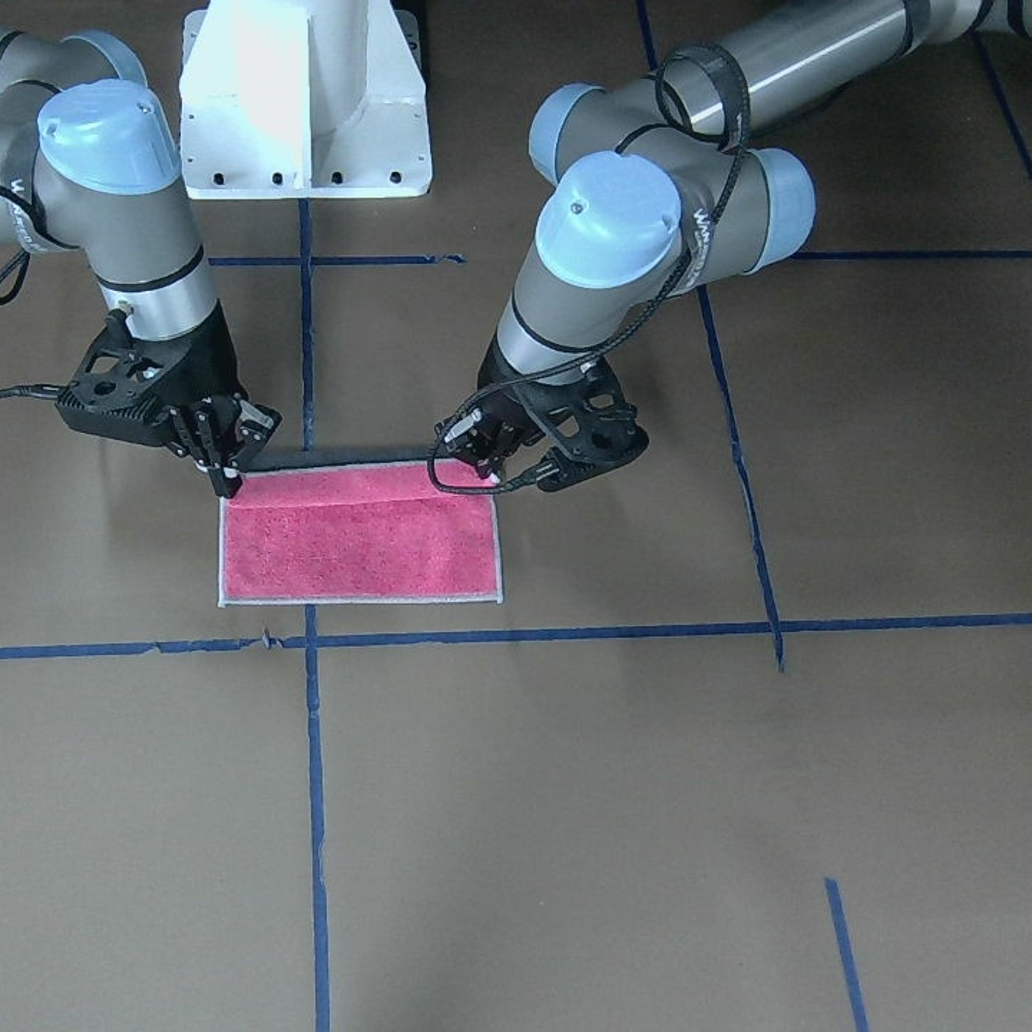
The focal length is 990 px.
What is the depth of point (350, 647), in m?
0.836
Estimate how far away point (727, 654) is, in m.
0.844
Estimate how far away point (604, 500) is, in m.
0.905
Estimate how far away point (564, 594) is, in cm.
86.2
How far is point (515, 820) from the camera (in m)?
0.780
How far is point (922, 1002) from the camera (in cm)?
74.1
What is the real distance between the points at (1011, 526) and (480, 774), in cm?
54.9
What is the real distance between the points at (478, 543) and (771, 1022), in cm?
42.9
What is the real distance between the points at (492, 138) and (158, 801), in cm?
76.0
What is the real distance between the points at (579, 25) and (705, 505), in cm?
61.4
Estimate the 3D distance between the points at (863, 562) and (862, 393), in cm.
18.3
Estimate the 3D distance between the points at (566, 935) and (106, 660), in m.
0.423
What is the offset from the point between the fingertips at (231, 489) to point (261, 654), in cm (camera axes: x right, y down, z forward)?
2.7, 13.8, -1.2
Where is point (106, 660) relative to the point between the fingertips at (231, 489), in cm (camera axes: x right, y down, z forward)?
-10.0, 14.1, -2.1
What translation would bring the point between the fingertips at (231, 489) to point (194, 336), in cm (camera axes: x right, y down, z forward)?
-0.2, -10.0, -15.8
